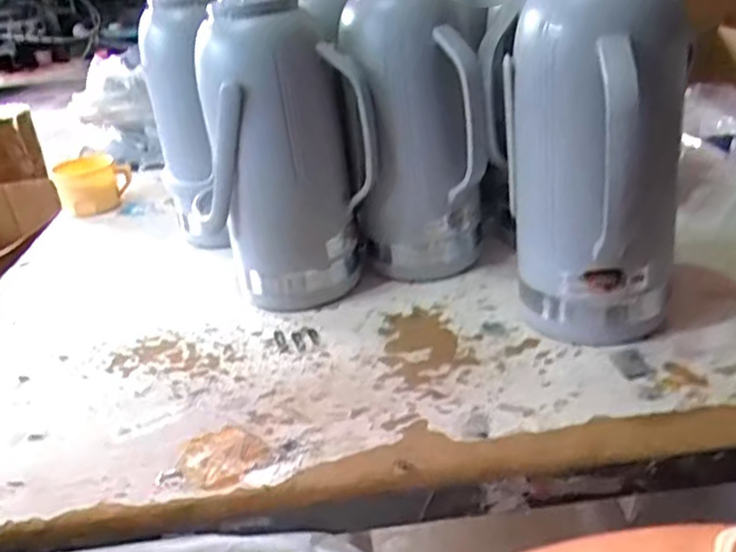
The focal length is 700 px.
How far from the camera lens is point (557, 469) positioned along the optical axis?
593 millimetres

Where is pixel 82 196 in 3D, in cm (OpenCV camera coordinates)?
(-49.3, -13.7, 120.6)

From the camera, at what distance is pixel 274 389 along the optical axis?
0.731 metres

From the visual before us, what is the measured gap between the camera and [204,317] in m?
0.888

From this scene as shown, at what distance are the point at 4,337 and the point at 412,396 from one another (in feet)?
1.773

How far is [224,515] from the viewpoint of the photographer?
1.926 feet

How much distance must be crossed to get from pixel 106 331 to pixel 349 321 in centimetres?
31.0

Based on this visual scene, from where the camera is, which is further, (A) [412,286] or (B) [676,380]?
(A) [412,286]

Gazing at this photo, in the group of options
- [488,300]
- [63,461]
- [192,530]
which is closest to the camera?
[192,530]

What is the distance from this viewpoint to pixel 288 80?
0.778 meters

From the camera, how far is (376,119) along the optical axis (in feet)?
2.679

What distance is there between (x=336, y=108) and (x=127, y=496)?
464 millimetres

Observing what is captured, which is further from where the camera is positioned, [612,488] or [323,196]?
[323,196]

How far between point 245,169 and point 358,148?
0.450 feet

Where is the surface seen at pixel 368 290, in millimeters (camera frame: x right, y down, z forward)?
(1, 18, 918)

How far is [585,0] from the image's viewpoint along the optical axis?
583mm

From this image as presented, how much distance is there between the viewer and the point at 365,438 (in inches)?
24.88

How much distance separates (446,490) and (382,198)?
15.82 inches

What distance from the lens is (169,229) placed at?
1186mm

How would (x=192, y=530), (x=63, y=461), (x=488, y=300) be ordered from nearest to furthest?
(x=192, y=530) < (x=63, y=461) < (x=488, y=300)

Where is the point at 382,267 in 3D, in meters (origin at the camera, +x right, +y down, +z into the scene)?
(0.020, -0.011, 0.929)

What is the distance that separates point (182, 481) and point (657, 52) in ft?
1.861

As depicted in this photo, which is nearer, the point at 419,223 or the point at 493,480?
the point at 493,480
